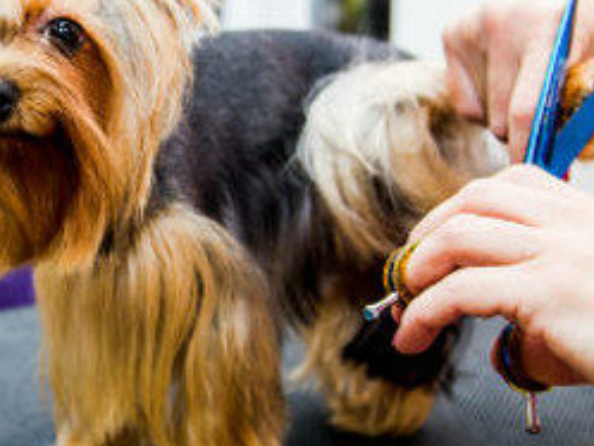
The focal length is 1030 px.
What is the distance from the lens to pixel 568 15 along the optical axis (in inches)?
29.8

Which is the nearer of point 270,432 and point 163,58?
point 163,58

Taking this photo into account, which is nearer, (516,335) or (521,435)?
(516,335)

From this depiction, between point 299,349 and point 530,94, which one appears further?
point 299,349

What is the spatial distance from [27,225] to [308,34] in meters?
0.45

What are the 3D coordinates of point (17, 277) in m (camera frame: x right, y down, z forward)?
(-0.83, 0.16, 2.97)

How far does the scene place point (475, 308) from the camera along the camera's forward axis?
569mm

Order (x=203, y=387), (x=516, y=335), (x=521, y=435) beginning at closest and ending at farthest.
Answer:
(x=516, y=335), (x=203, y=387), (x=521, y=435)

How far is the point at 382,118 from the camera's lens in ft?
3.60

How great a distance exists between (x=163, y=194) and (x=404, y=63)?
331 mm

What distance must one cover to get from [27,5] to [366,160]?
0.40 m

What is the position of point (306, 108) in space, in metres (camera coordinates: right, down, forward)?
(0.01, -0.13, 1.17)

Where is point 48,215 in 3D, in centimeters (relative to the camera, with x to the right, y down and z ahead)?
(-23, -1, 94)

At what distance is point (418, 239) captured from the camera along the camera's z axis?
2.14ft

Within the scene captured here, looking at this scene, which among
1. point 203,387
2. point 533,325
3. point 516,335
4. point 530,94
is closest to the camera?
point 533,325

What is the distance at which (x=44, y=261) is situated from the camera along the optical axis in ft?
3.19

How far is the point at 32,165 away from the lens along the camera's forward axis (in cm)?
91

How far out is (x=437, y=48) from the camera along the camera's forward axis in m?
2.10

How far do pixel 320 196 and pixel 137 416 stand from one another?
1.02 ft

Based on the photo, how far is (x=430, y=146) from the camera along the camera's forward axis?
3.64 ft

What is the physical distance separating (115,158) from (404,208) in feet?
1.16

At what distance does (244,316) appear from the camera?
104 cm

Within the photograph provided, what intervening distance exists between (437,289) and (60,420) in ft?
2.17
